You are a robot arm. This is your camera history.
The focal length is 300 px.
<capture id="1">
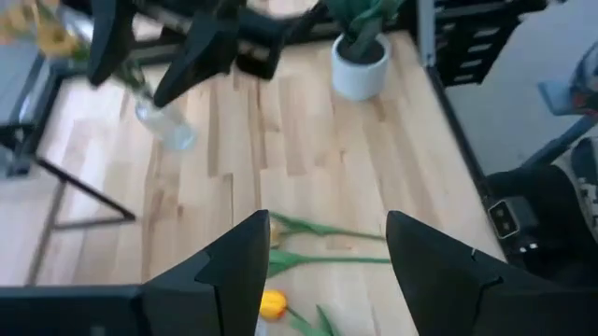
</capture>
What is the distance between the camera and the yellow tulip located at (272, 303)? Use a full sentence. The camera is separated from the yellow tulip located at (272, 303) by 38.6 centimeters.
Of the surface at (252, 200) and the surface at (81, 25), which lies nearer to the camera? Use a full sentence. In the depth comparison of the surface at (252, 200) and the surface at (81, 25), the closer one is the surface at (81, 25).
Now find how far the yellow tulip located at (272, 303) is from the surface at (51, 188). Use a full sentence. Between the surface at (51, 188) and the yellow tulip located at (272, 303), the distance is 44.4 centimeters.
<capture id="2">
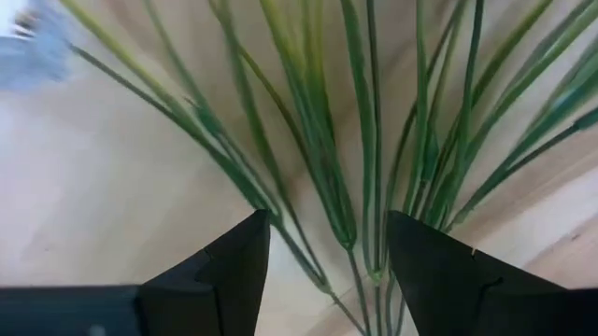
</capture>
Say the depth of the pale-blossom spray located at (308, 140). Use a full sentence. The distance between the lens and the pale-blossom spray located at (308, 140) is 13.1 centimeters.
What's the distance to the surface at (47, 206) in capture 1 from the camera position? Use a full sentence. The estimated depth of the surface at (47, 206) in capture 1 from the camera is 50.3 centimeters.
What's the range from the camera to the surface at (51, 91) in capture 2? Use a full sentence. The depth of the surface at (51, 91) in capture 2 is 13.0 centimeters.
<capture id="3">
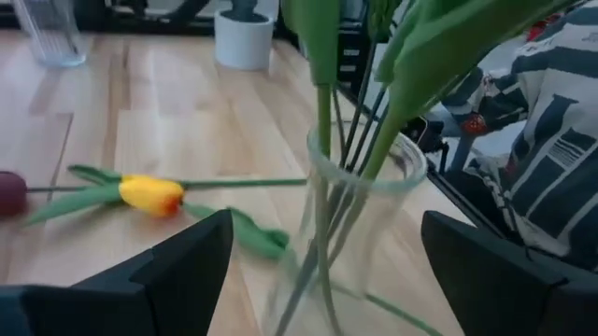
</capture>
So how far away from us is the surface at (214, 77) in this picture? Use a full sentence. Along the camera's viewing axis, the surface at (214, 77) is 47.0 centimeters out.
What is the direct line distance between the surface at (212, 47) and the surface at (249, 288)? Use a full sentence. The 3D distance between the surface at (212, 47) and the surface at (249, 288) comes to 48.1 centimeters.
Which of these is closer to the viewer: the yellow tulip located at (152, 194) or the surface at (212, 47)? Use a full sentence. The nearer to the camera, of the yellow tulip located at (152, 194) and the surface at (212, 47), is the yellow tulip located at (152, 194).
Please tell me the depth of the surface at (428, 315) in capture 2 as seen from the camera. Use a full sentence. Relative to the camera, the surface at (428, 315) in capture 2 sits at a depth of 7.7 centimeters.
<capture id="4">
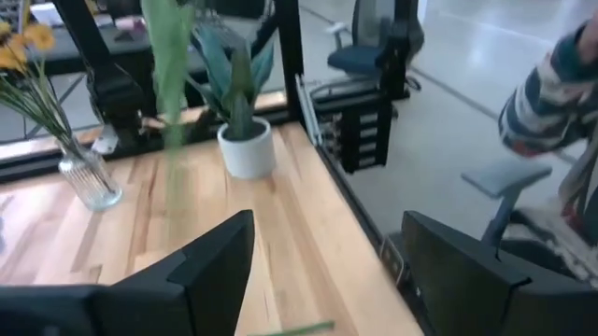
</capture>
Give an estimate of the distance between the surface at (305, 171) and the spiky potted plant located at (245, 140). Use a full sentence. The distance separating the surface at (305, 171) and the spiky potted plant located at (245, 140) is roughly 12.0 centimeters.
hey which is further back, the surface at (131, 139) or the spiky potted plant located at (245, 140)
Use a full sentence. Given the surface at (131, 139) and the spiky potted plant located at (245, 140), the farther one from the lens is the surface at (131, 139).
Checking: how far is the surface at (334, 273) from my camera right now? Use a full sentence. The surface at (334, 273) appears at a camera distance of 39.0 centimeters.
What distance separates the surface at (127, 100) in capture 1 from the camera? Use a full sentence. The distance between the camera and the surface at (127, 100) in capture 1 comes out to 61.8 centimeters.
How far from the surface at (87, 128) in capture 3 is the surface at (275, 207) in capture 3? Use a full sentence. The 3D distance between the surface at (275, 207) in capture 3 and the surface at (87, 128) in capture 3 comes to 22.9 centimeters.
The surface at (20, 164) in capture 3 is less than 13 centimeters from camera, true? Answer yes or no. No
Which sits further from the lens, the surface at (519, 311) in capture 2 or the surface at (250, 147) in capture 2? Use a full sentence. Of the surface at (250, 147) in capture 2 and the surface at (519, 311) in capture 2, the more distant from the viewpoint is the surface at (250, 147) in capture 2.
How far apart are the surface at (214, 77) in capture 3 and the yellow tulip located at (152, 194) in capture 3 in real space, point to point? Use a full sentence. The segment joining the surface at (214, 77) in capture 3 and the yellow tulip located at (152, 194) in capture 3 has a length of 28.7 centimeters.
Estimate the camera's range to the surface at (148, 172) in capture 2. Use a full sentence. As far as I can tell, the surface at (148, 172) in capture 2 is 13.8 centimeters from the camera.
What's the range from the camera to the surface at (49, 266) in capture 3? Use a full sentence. The surface at (49, 266) in capture 3 has a depth from the camera of 21.9 centimeters.
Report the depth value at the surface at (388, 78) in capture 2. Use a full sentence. The z-distance from the camera to the surface at (388, 78) in capture 2 is 12.4 centimeters.
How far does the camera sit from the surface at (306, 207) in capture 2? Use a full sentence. The estimated depth of the surface at (306, 207) in capture 2 from the camera is 14.0 centimeters.
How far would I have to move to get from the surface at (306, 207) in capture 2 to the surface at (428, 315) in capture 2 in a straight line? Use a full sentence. The surface at (306, 207) in capture 2 and the surface at (428, 315) in capture 2 are 7.2 centimeters apart.
